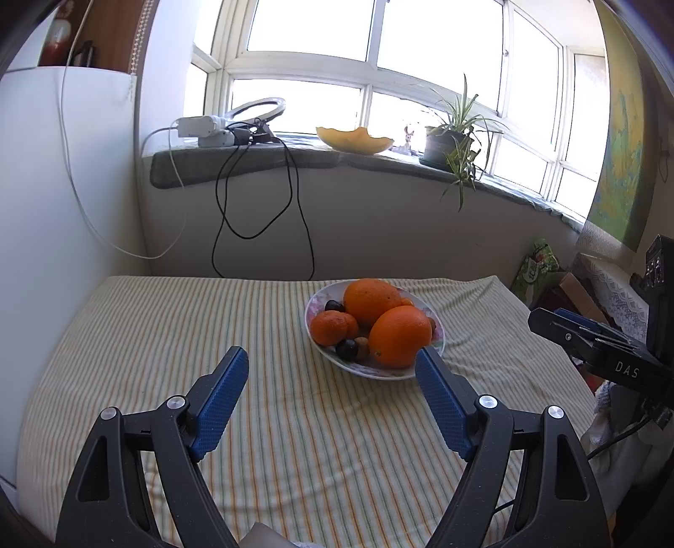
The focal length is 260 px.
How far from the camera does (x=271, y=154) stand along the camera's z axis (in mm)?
467

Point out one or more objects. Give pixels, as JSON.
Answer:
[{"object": "white cable", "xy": [78, 201]}]

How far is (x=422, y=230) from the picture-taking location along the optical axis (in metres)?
0.620

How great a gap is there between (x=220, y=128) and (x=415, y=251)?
55.9cm

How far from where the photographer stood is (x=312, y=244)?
59.7 centimetres

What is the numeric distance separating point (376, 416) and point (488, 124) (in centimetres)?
168.4

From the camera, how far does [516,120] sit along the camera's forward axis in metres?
1.135

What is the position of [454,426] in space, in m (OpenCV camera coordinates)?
(0.041, 0.048, 0.069)

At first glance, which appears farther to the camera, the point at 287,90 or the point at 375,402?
the point at 287,90

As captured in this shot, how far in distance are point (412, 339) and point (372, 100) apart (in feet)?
4.123

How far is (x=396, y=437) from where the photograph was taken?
0.210 m

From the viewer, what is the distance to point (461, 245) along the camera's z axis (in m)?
0.667

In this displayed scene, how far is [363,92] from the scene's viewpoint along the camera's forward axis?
101.9 centimetres

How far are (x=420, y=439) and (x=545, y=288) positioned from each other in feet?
2.691

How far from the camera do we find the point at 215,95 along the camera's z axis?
0.873m

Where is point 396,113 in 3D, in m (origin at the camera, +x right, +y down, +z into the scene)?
(0.333, -0.860, 1.109)

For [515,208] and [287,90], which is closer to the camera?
[515,208]

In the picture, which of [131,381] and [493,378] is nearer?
[131,381]
